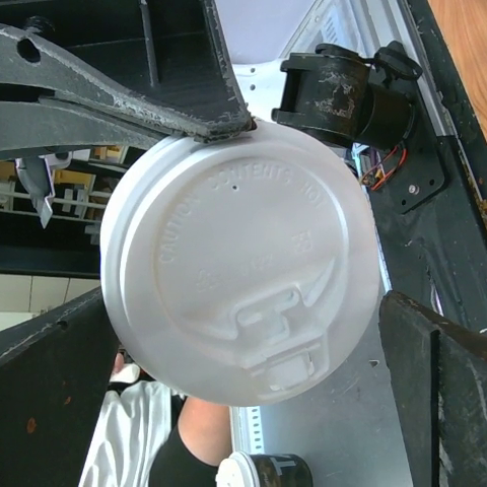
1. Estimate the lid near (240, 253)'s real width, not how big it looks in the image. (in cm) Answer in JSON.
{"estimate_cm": 8.1}
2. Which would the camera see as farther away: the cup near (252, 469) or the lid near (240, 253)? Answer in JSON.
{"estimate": "cup"}
